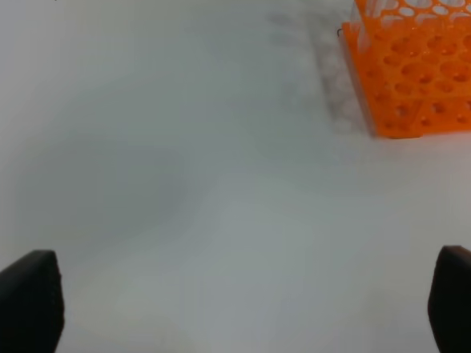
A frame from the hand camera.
Q1. left or right of the gripper, the rack @ (x=423, y=65)?
A1. right

